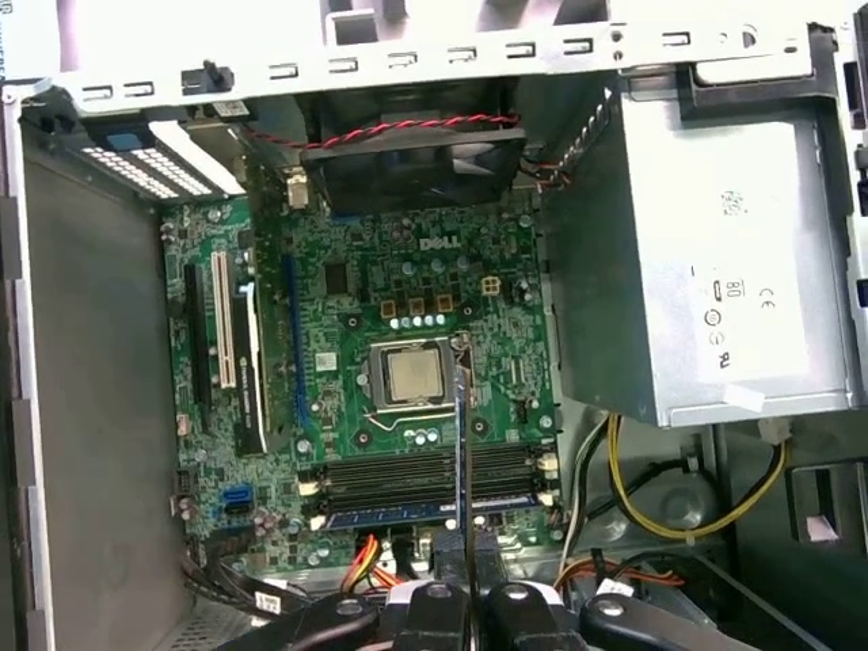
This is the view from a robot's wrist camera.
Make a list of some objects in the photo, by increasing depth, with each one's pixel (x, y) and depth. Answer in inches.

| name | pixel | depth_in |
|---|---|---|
| black cooling fan | [467, 163] | 10.0 |
| metal computer case | [91, 402] | 10.5 |
| yellow cable | [613, 430] | 12.8 |
| green expansion card | [316, 354] | 13.6 |

